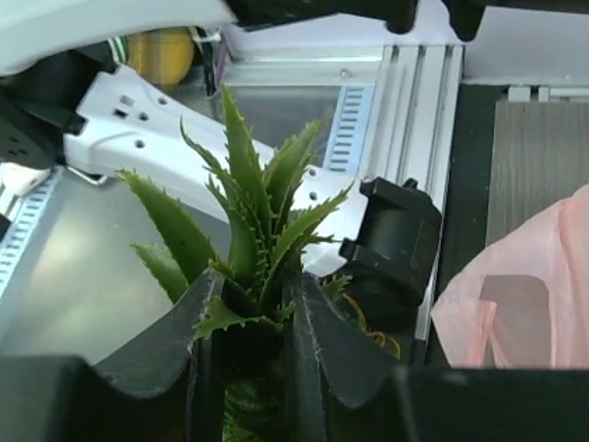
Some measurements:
* **depth of the spot at pixel (267, 230):** 14.2 cm
* **estimated depth of the spot at pixel (579, 70):** 59.4 cm
* **range to the spot at pixel (178, 146):** 34.3 cm
